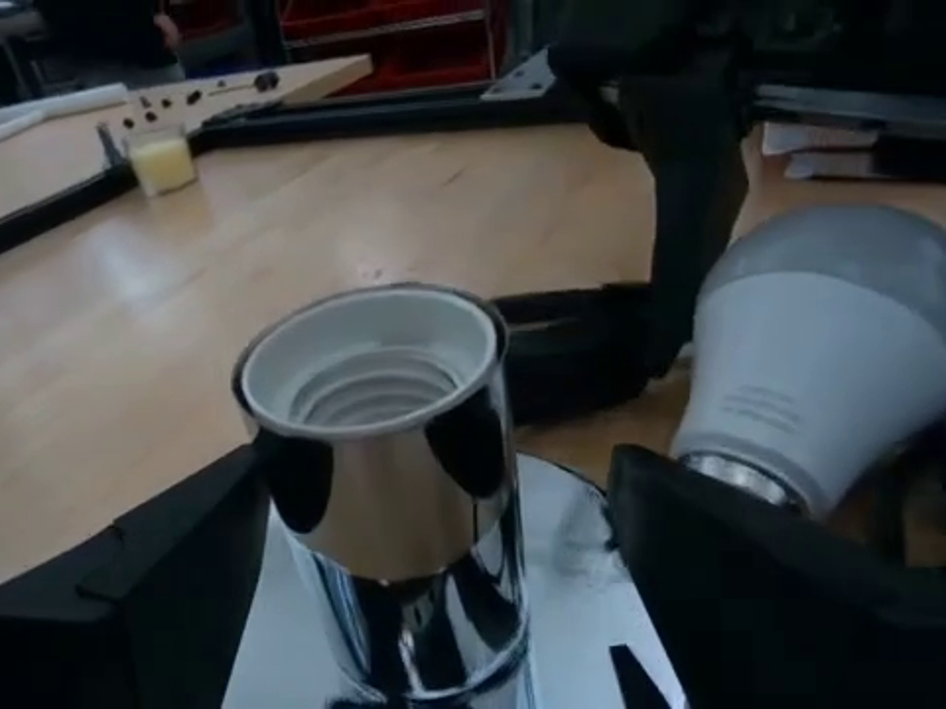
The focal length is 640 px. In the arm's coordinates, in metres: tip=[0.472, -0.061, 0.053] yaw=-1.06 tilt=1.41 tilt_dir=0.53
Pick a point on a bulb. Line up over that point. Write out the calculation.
Bulb: pixel (818, 365)
Spot straight below the gripper: (438, 472)
Gap right in the picture ≈ 0.080 m
Gap up in the picture ≈ 0.025 m
Picture right, in the arm's axes = (cos(yaw), sin(yaw)) = (cos(-1.06), sin(-1.06)) = (0.489, -0.872)
Picture up, in the arm's axes = (-sin(yaw), cos(yaw)) = (0.872, 0.489)
Move = gap right × picture right + gap up × picture up = 0.080 × (0.489, -0.872) + 0.025 × (0.872, 0.489) = (0.061, -0.058) m
Target = tip + move = (0.472, -0.061) + (0.061, -0.058) = (0.533, -0.119) m
Length of the move = √(0.061² + (-0.058)²) = 0.084 m
Lined up before moving (within 0.02 m)? 0.084 ≥ 0.02, so no
